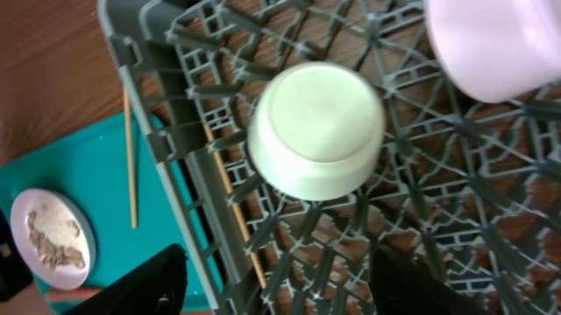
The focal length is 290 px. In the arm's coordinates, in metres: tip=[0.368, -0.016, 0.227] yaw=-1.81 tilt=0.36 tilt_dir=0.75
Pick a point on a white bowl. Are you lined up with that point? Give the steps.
White bowl: pixel (318, 122)
Spot straight below the gripper: (327, 169)
Offset right in the picture ≈ -0.010 m
Offset up in the picture ≈ 0.030 m
Picture right, in the arm's axes = (cos(yaw), sin(yaw)) = (cos(-1.81), sin(-1.81)) = (-0.237, -0.972)
Picture up, in the arm's axes = (-sin(yaw), cos(yaw)) = (0.972, -0.237)
Move = offset right · picture right + offset up · picture up = -0.010 · (-0.237, -0.972) + 0.030 · (0.972, -0.237) = (0.032, 0.003) m
New position = tip + move = (0.368, -0.016) + (0.032, 0.003) = (0.400, -0.013) m
Length of the move = √(0.032² + 0.003²) = 0.032 m
Lined up (within 0.02 m)? 0.032 ≥ 0.02, so no
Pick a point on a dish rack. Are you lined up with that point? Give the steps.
Dish rack: pixel (457, 201)
Spot straight below the gripper: (327, 169)
Offset right in the picture ≈ 0.112 m
Offset up in the picture ≈ -0.048 m
Picture right, in the arm's axes = (cos(yaw), sin(yaw)) = (cos(-1.81), sin(-1.81)) = (-0.237, -0.972)
Picture up, in the arm's axes = (-sin(yaw), cos(yaw)) = (0.972, -0.237)
Move = offset right · picture right + offset up · picture up = 0.112 · (-0.237, -0.972) + (-0.048) · (0.972, -0.237) = (-0.073, -0.097) m
New position = tip + move = (0.368, -0.016) + (-0.073, -0.097) = (0.295, -0.113) m
Length of the move = √((-0.073)² + (-0.097)²) = 0.121 m
Lined up (within 0.02 m)? 0.121 ≥ 0.02, so no
